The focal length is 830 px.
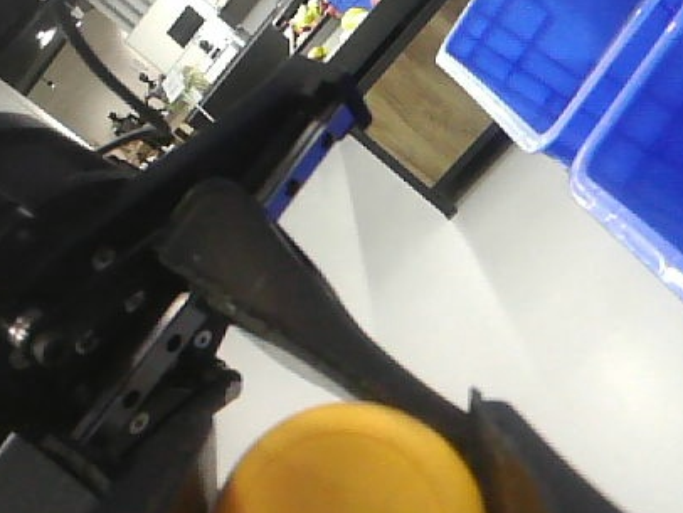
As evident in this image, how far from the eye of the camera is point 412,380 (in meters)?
0.156

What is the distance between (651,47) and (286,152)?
13.60 inches

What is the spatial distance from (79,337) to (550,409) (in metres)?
1.675

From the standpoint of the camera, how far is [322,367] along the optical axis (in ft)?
0.519

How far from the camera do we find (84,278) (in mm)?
174

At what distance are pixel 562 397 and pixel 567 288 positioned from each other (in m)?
0.344

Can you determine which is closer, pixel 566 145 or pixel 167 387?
pixel 167 387

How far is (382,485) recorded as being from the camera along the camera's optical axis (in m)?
0.096

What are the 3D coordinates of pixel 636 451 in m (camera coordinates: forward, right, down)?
(1.481, 0.518, 0.342)

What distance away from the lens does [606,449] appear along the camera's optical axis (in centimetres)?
153.3

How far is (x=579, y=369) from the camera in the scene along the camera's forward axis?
1.738 m

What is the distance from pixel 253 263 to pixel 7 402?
5.9 cm

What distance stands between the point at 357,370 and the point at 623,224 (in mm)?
300

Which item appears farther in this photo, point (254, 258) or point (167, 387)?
point (167, 387)

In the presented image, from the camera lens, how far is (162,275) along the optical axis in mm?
187

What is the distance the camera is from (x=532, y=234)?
2327mm

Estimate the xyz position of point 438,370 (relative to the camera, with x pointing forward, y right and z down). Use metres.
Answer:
(2.275, 0.264, 0.313)

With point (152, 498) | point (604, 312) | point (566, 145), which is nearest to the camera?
point (152, 498)

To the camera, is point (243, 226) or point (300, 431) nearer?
point (300, 431)

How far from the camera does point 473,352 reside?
215.6cm

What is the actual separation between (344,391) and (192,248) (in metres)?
0.043

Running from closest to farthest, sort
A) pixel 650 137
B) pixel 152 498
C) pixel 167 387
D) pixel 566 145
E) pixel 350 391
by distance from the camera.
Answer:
pixel 152 498 < pixel 350 391 < pixel 167 387 < pixel 650 137 < pixel 566 145

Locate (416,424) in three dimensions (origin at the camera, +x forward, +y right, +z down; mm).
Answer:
(102, 9, 20)
